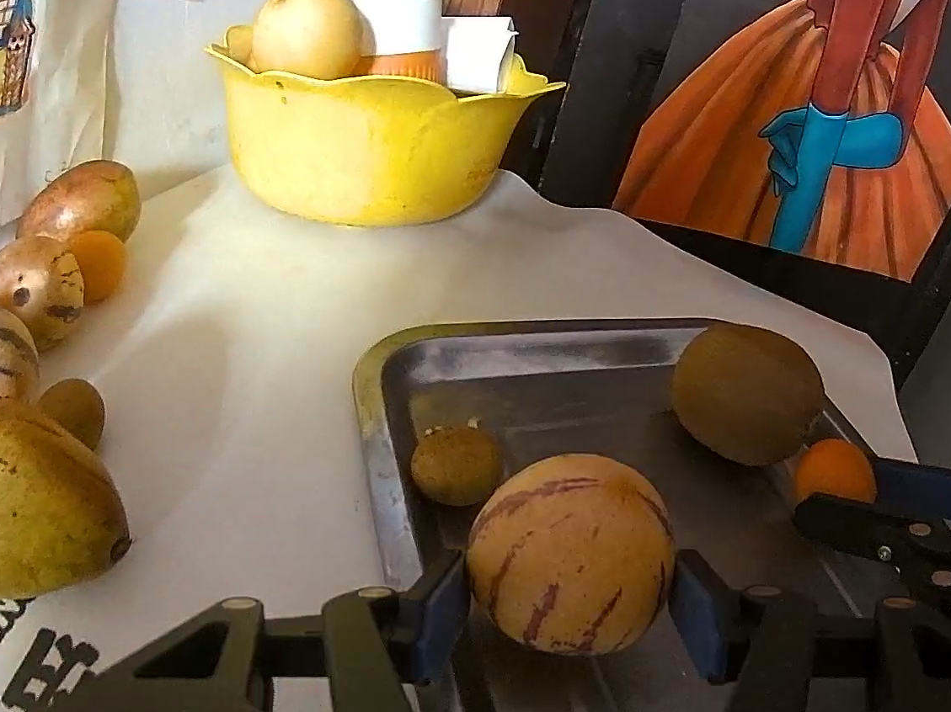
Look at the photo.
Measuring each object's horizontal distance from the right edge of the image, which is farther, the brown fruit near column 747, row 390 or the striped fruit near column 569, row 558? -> The striped fruit
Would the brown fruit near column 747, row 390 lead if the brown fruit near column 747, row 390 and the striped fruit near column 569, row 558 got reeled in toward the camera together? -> No
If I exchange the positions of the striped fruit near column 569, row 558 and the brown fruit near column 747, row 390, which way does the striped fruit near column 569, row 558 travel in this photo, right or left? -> Right
